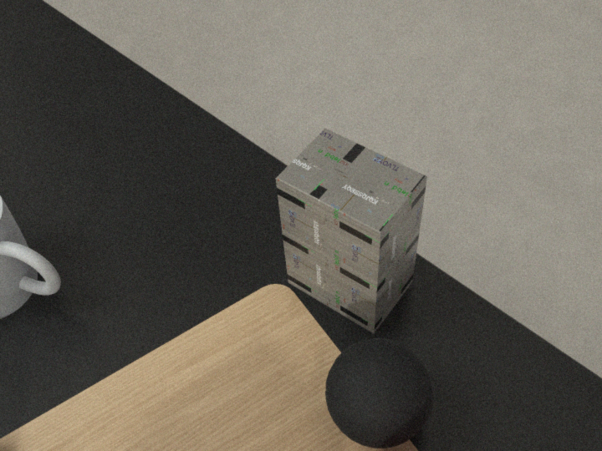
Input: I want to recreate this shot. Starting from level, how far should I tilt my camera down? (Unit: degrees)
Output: 52°
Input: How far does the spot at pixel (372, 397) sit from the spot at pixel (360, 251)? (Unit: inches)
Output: 3.5 in
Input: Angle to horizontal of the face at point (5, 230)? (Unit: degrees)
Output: 89°
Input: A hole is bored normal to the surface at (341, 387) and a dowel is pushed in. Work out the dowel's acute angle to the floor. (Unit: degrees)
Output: 42°
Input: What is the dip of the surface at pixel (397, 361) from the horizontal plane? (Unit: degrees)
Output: 22°
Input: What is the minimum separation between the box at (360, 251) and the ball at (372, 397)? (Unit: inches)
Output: 1.0 in
